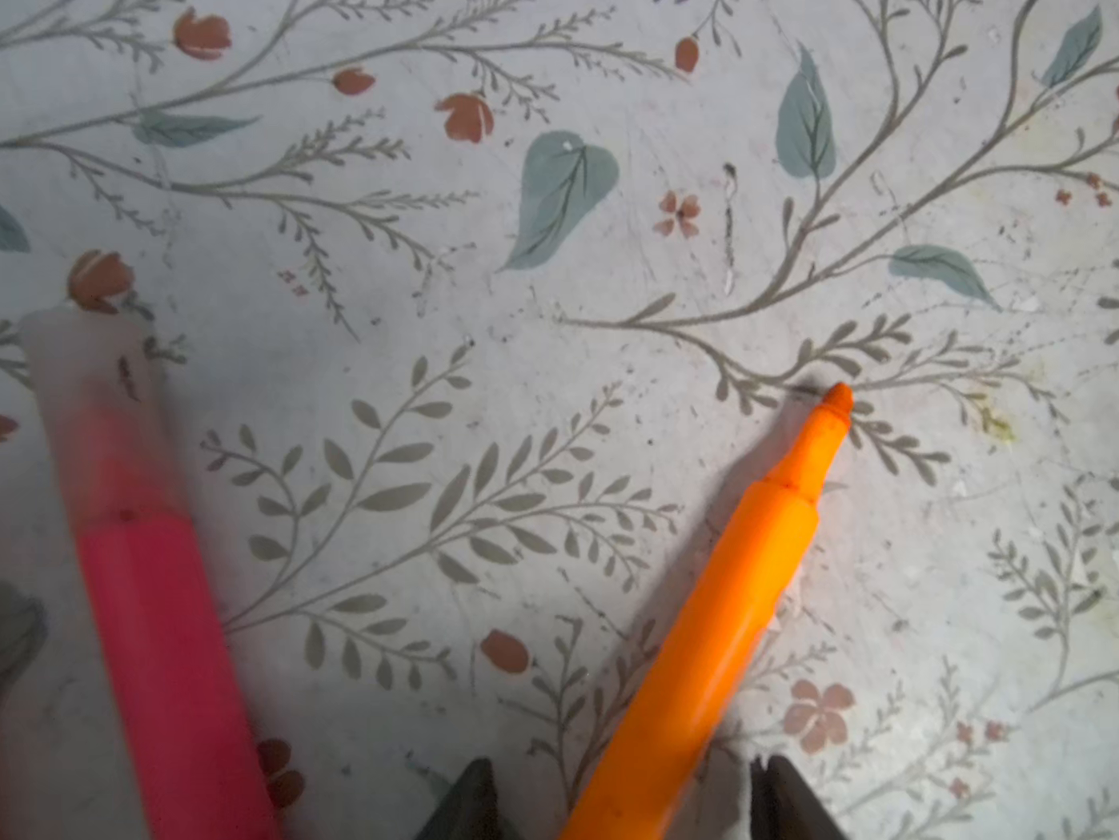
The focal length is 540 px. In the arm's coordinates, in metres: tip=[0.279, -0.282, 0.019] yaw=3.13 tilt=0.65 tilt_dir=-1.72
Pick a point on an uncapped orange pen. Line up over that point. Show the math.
Uncapped orange pen: at (696, 665)
Where the gripper would land: (622, 792)
Error right in the image ≈ 0.013 m
Error up in the image ≈ 0.021 m
Image right, in the arm's axes = (cos(yaw), sin(yaw)) = (cos(3.13), sin(3.13)) = (-1.000, 0.012)
Image up, in the arm's axes = (-sin(yaw), cos(yaw)) = (-0.012, -1.000)
Move = error right × image right + error up × image up = 0.013 × (-1.000, 0.012) + 0.021 × (-0.012, -1.000) = (-0.013, -0.021) m
Goal = tip + move = (0.279, -0.282) + (-0.013, -0.021) = (0.266, -0.303) m
Length of the move = √((-0.013)² + (-0.021)²) = 0.025 m
Already lined up (within 0.02 m)? 0.025 ≥ 0.02, so no
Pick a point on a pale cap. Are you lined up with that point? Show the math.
Pale cap: at (90, 399)
Where the gripper would land: (622, 792)
Error right in the image ≈ -0.091 m
Error up in the image ≈ 0.063 m
Image right, in the arm's axes = (cos(yaw), sin(yaw)) = (cos(3.13), sin(3.13)) = (-1.000, 0.012)
Image up, in the arm's axes = (-sin(yaw), cos(yaw)) = (-0.012, -1.000)
Move = error right × image right + error up × image up = -0.091 × (-1.000, 0.012) + 0.063 × (-0.012, -1.000) = (0.090, -0.064) m
Goal = tip + move = (0.279, -0.282) + (0.090, -0.064) = (0.369, -0.346) m
Length of the move = √(0.090² + (-0.064)²) = 0.110 m
Lined up (within 0.02 m)? 0.110 ≥ 0.02, so no
